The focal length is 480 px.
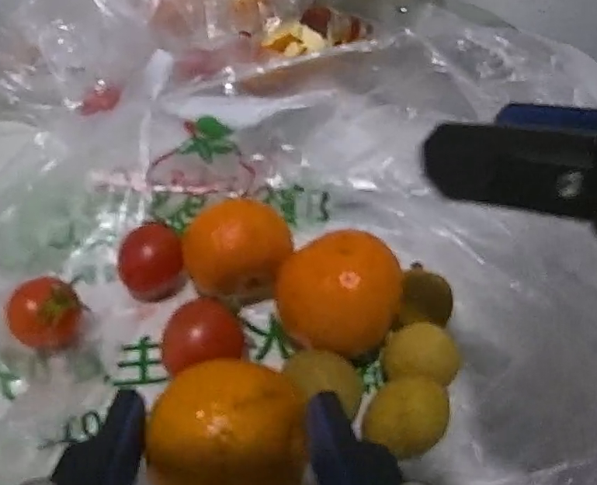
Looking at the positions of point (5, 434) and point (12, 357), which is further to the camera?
point (12, 357)

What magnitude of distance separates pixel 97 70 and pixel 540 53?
9.82 inches

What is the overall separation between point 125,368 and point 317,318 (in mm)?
70

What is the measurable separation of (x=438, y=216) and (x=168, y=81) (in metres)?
0.14

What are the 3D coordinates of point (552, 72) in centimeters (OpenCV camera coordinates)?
(11.9, -7.9, 18.8)

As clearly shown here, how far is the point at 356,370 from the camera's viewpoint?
6.30 inches

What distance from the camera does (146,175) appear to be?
0.20 m

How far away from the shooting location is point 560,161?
0.09 m

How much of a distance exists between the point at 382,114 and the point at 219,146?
7.3 centimetres

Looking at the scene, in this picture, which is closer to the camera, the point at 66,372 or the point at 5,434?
the point at 5,434

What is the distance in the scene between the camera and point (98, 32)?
0.834ft

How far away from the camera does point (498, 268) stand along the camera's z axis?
20.5 cm

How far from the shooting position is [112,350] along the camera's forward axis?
0.527 ft

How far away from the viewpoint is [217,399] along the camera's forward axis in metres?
0.10

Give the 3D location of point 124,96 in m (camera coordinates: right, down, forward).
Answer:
(-0.081, -0.071, 0.210)

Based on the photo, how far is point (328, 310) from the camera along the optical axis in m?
0.14

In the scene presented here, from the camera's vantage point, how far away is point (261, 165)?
0.690ft

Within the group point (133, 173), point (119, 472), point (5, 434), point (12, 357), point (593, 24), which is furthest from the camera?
point (593, 24)

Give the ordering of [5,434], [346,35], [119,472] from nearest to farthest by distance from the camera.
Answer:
1. [119,472]
2. [5,434]
3. [346,35]

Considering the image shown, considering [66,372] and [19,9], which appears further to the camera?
[19,9]

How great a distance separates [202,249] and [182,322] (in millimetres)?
29

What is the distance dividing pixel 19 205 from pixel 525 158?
0.19 m

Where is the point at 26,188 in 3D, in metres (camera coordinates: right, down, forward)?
(-0.115, -0.025, 0.179)
